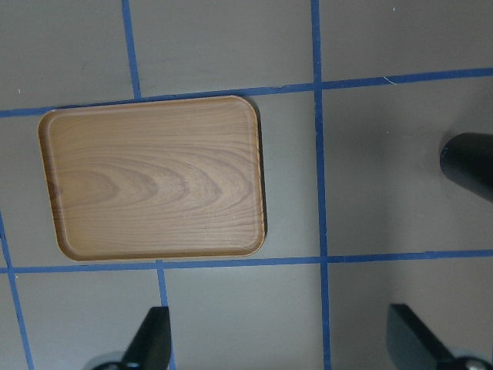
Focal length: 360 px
**How broad is the tray at pixel <155, 177> in millimetres?**
Around 227 mm

**What's the physical length of the tray at pixel <155, 177> in millimetres?**
Around 318 mm

**Tell me how far into the scene the tray at pixel <155, 177> sits, measured from the camera. Give it in millimetres.**
Around 511 mm

